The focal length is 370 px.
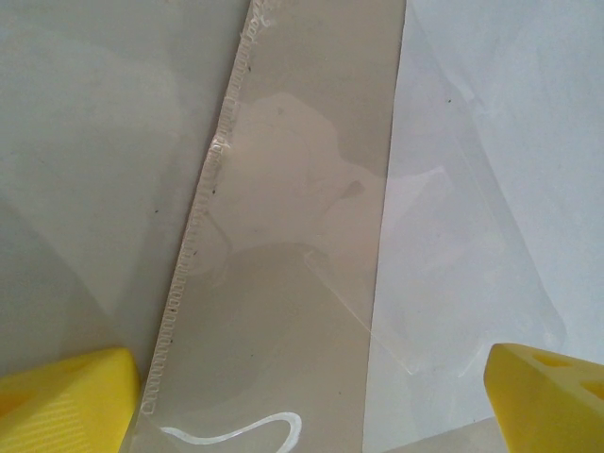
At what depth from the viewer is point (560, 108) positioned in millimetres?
155

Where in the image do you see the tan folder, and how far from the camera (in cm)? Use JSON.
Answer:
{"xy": [302, 190], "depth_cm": 10.6}

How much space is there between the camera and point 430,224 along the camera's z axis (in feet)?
0.428

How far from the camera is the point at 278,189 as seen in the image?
0.339ft

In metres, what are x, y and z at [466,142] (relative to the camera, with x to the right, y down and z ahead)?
(0.059, -0.030, 0.133)

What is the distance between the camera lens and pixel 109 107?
0.083 m

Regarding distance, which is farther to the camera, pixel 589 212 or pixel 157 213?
pixel 589 212

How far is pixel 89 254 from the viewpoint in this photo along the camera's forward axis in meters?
0.085

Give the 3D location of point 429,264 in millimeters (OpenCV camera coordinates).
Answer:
(46, 14, 133)

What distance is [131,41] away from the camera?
0.083 meters

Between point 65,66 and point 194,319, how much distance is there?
0.065 m

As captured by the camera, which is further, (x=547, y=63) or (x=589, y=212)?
(x=589, y=212)

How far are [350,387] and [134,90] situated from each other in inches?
4.27

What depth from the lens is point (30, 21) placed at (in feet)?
0.245

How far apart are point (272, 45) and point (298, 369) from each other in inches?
3.66

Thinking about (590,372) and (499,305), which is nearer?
(590,372)

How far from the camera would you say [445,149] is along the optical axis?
0.424 feet

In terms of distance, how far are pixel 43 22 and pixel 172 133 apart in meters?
0.032
